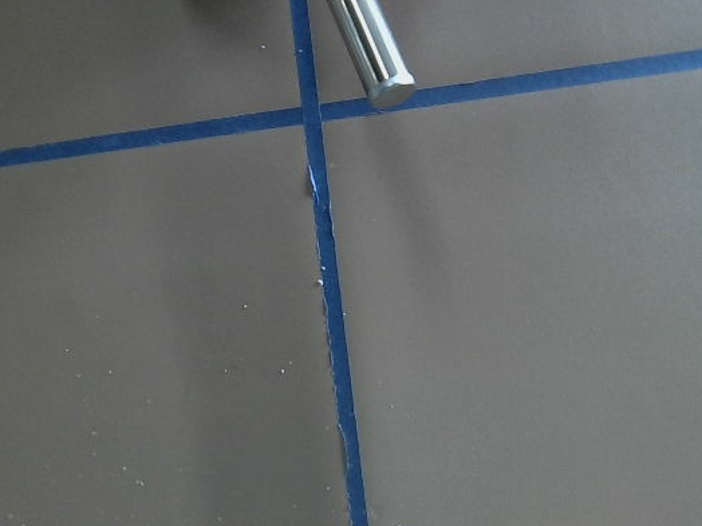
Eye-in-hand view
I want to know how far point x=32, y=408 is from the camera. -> Roughly 0.384 m
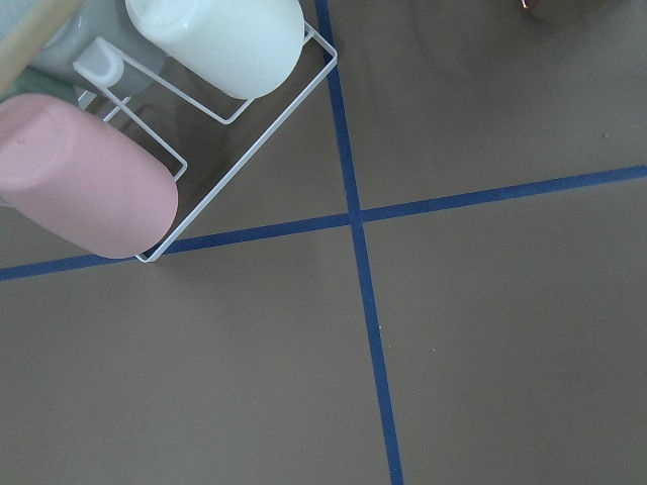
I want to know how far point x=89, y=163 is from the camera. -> Roughly 0.244 m
